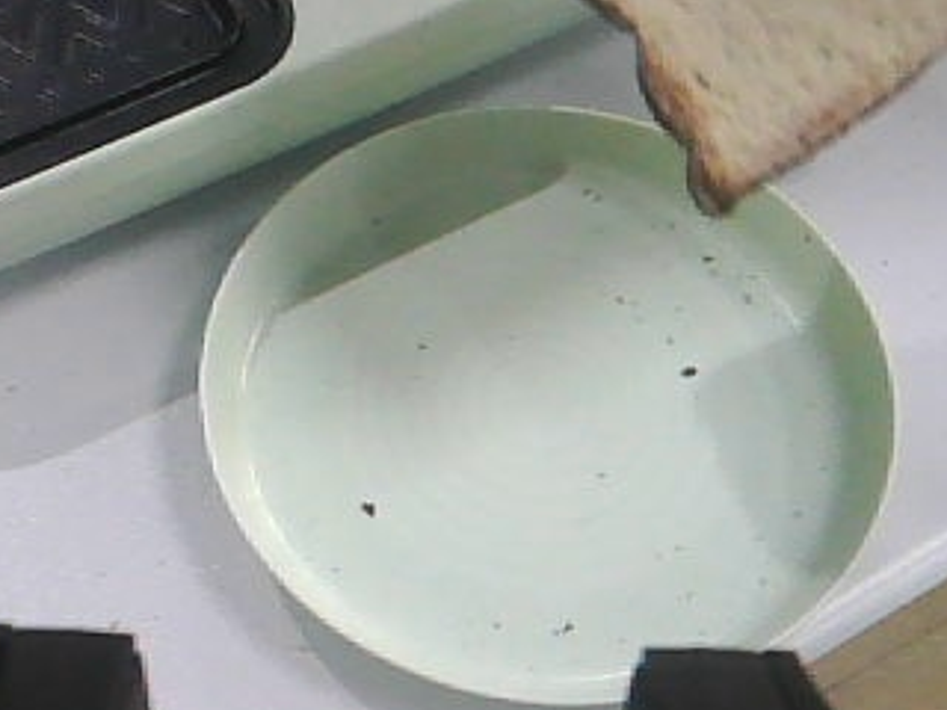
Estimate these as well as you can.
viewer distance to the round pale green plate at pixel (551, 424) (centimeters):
40
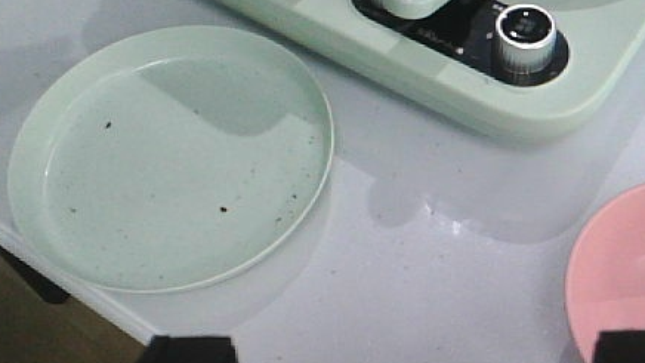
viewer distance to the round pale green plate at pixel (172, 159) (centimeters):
44
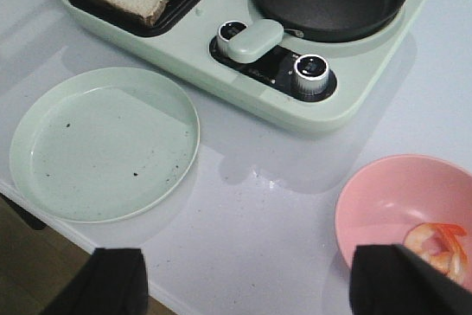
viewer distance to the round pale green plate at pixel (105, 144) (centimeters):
44
